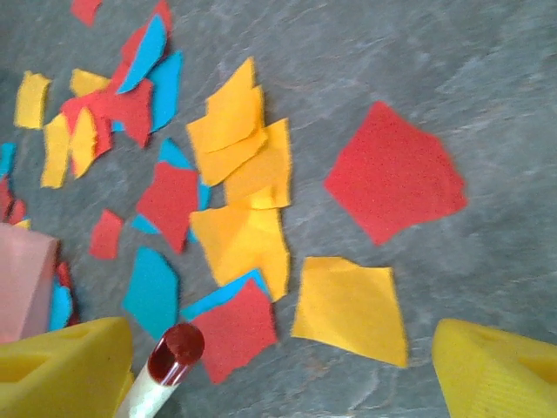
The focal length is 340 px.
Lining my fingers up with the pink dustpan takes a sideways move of 26.6 cm left.
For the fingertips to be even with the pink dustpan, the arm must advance 22.7 cm.
